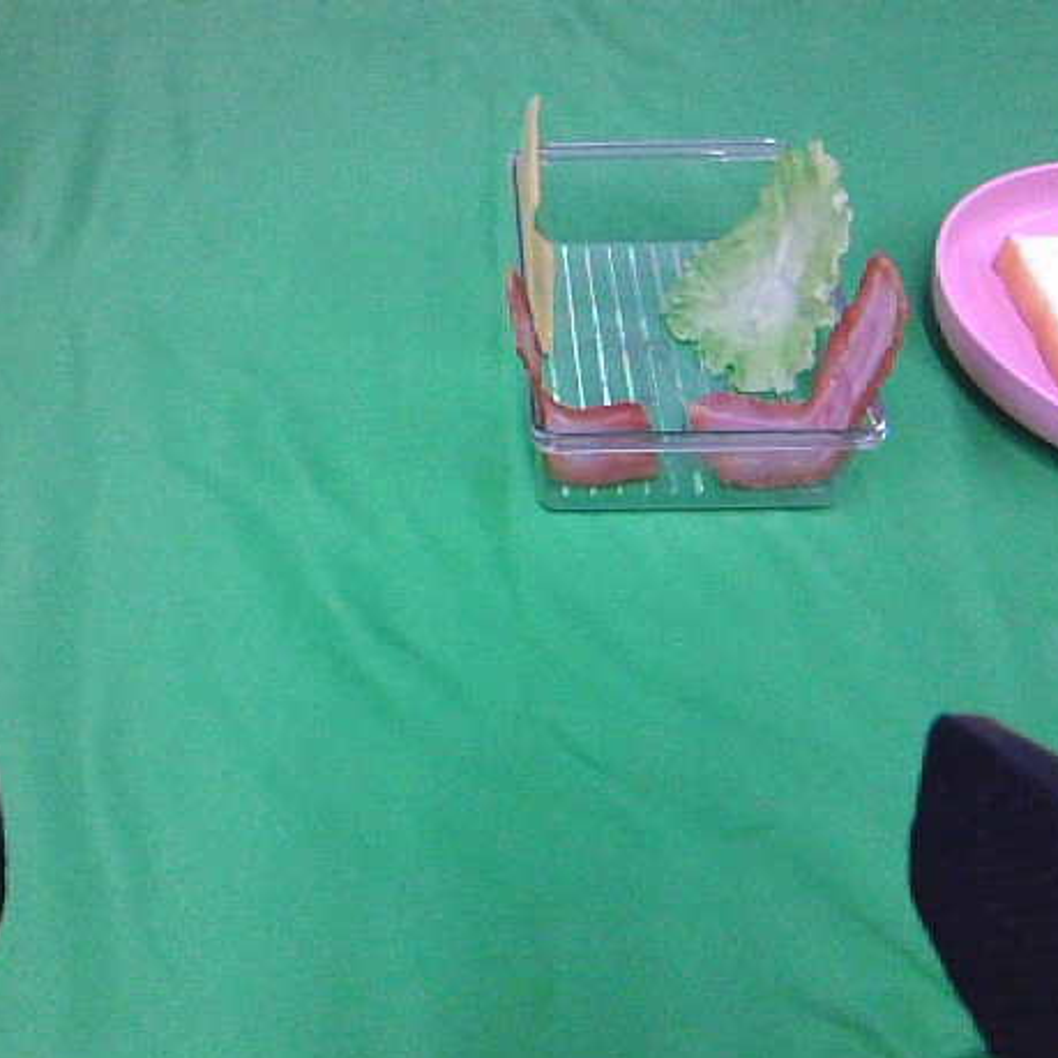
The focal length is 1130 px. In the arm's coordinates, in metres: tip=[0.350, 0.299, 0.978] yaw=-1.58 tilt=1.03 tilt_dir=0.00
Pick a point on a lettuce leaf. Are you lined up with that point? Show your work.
Lettuce leaf: pixel (754, 298)
Where the gripper would land if lowered vertically: below the image
Offset right in the image ≈ 0.140 m
Offset up in the image ≈ 0.345 m
Image right, in the arm's axes = (cos(yaw), sin(yaw)) = (cos(-1.58), sin(-1.58)) = (-0.009, -1.000)
Image up, in the arm's axes = (-sin(yaw), cos(yaw)) = (1.000, -0.009)
Move = offset right × image right + offset up × image up = 0.140 × (-0.009, -1.000) + 0.345 × (1.000, -0.009) = (0.344, -0.143) m
New position = tip + move = (0.350, 0.299) + (0.344, -0.143) = (0.694, 0.156) m
Length of the move = √(0.344² + (-0.143)²) = 0.373 m
Lined up (within 0.02 m)? 0.373 ≥ 0.02, so no
